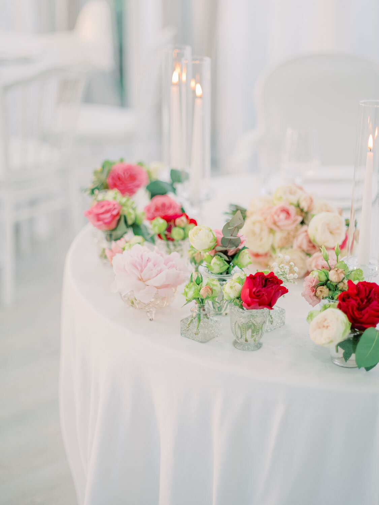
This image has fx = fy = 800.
Length of the lit candle at column 366, row 210 (longest side)?
A) 0.24m
B) 0.14m
A

How long is the glass footed bowl please?
A) 0.16m
B) 0.09m
B

Give me the direct distance from the floral arrangement at column 291, row 228 to the candlestick holder at column 197, row 130.
A) 0.72m
B) 0.34m
B

For my depth test, please say which of the candlestick holder at column 197, row 130 and the glass footed bowl is the farther object.
A) the candlestick holder
B) the glass footed bowl
A

what length is the candlestick holder at column 197, row 130
A) 0.19m
B) 0.36m
C) 0.05m
D) 0.10m
B

Can I get the width of the floral arrangement at column 291, row 228?
A) 0.24m
B) 0.45m
C) 0.83m
A

What does the candlestick holder at column 197, row 130 measure across?
0.05m

